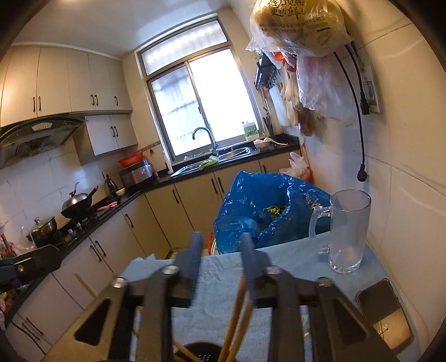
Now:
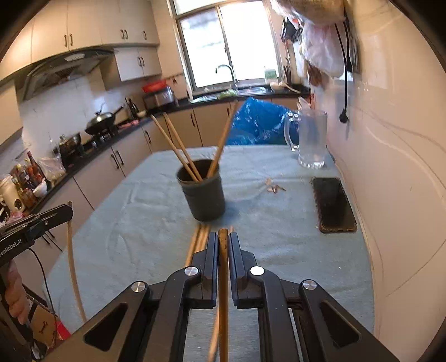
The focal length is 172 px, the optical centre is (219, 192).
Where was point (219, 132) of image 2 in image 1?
[207, 205]
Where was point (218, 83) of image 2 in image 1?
[196, 148]
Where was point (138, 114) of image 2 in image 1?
[117, 193]
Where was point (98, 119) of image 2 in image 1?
[73, 201]
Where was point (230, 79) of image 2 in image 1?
[209, 143]
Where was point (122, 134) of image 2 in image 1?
[100, 220]
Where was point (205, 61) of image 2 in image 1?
[180, 127]
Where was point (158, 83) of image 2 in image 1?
[135, 155]
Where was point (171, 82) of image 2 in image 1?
[148, 153]
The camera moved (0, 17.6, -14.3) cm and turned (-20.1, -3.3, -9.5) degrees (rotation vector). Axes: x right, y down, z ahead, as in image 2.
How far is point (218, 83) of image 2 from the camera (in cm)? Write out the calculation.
Match in image 1: (196, 148)
Lens distortion: too large to triangulate
Depth ~ 182.1 cm
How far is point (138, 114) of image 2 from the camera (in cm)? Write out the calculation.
Match in image 1: (117, 193)
Lens distortion: too large to triangulate
Depth ~ 162.4 cm
